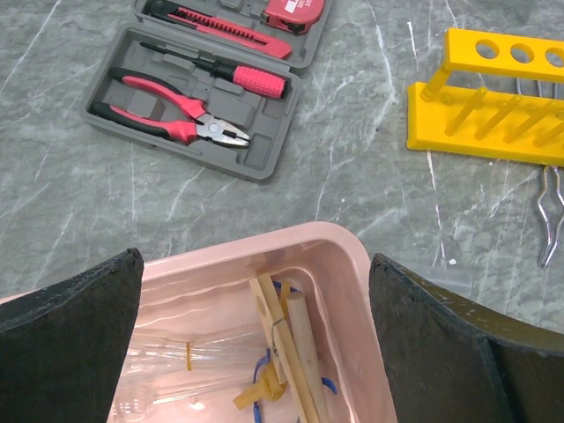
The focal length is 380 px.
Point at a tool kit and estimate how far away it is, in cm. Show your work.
Position in the image: (193, 92)
Edge pixels: (117, 34), (299, 94)
Size in pixels = √((299 − 117)² + (94 − 34)²) = 192 px
Real size ≈ 20.0 cm
Depth = focal length × real size ÷ size in pixels = 380 × 20.0 ÷ 192 = 39.6 cm
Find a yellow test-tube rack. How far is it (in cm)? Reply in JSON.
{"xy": [481, 122], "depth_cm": 40.3}
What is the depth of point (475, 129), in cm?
40.2
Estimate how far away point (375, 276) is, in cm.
13.8
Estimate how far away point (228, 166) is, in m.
0.371
